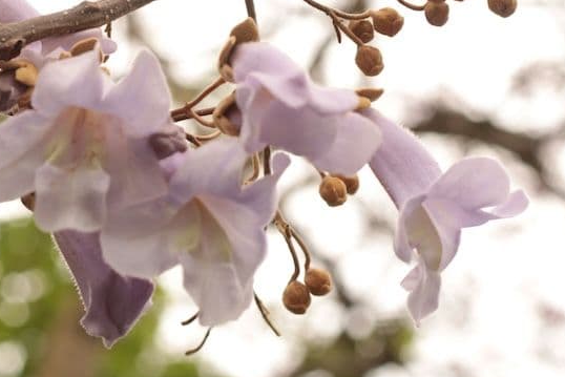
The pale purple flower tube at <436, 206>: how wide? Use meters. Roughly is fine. 0.05 meters
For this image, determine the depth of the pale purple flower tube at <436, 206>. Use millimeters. The depth is 448 millimeters.
